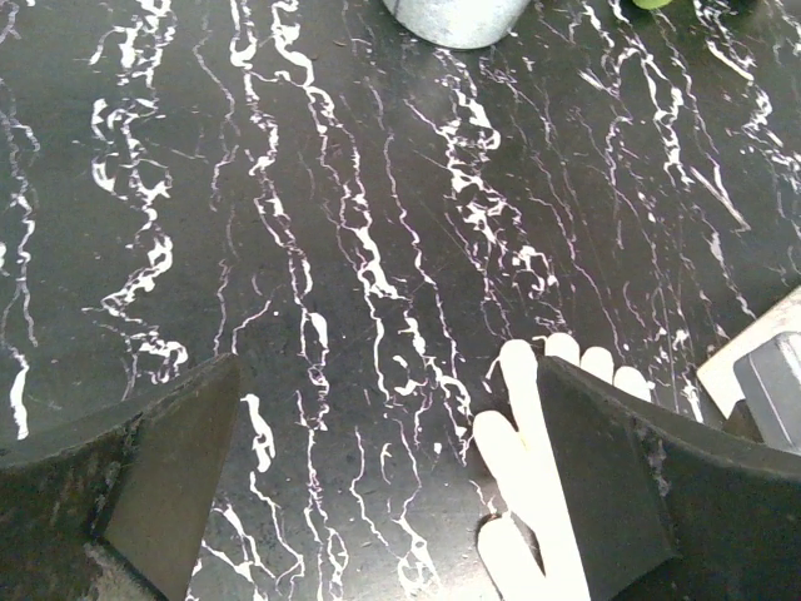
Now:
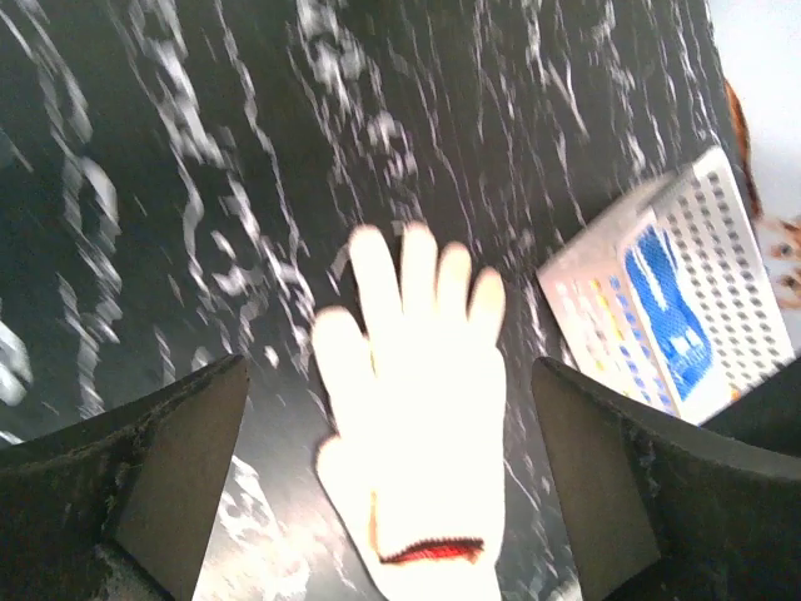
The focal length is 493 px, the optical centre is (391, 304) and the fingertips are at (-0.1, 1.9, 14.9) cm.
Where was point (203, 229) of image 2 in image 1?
[385, 349]
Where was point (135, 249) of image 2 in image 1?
[340, 367]
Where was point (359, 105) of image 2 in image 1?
[504, 243]
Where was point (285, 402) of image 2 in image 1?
[450, 488]
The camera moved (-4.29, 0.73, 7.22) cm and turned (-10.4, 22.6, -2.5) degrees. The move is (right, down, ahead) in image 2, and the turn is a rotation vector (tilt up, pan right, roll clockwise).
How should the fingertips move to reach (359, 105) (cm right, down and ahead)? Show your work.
Match in image 1: (504, 243)
Lens distortion: small
Without the rotation = (504, 243) rotated by (10.4, -22.6, 2.5) degrees = (312, 150)
Shift in x = 312 - 359 = -47 px
Pixels from centre = 312 - 391 = -79 px
Depth = (focal length * move right - pixels from centre * move ahead) / shift = (493 * (-4.29) - (-79) * 7.22) / (-47) = (-2114.97 - (-570.38)) / (-47) = -1544.59 / (-47) = 32.9 cm
Right of the camera ~ -2.1 cm
Down from the camera ~ -13.4 cm
From the fingertips = (right, down, depth) - fingertips = (-2.1, -13.4, 32.9) - (-0.1, 1.9, 14.9) = (-2.0, -15.3, 18.0) cm
Between the fingers? no
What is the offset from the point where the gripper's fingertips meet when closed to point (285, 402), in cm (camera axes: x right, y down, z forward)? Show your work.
Match in image 1: (450, 488)
Lens distortion: small
Without the rotation = (450, 488) rotated by (10.4, -22.6, 2.5) degrees = (247, 393)
Shift in x = 247 - 285 = -38 px
Pixels from centre = 247 - 391 = -144 px
Depth = (focal length * move right - pixels from centre * move ahead) / shift = (493 * (-4.29) - (-144) * 7.22) / (-38) = (-2114.97 - (-1039.68)) / (-38) = -1075.29 / (-38) = 28.3 cm
Right of the camera = (x - centre x) * depth / focal length = (285 - 391) * 28.3 / 493 = -6.1 cm
Down from the camera = (y - centre y) * depth / focal length = (402 - 304) * 28.3 / 493 = 5.6 cm
From the fingertips = (right, down, depth) - fingertips = (-6.1, 5.6, 28.3) - (-0.1, 1.9, 14.9) = (-6.0, 3.7, 13.4) cm
Between the fingers? no
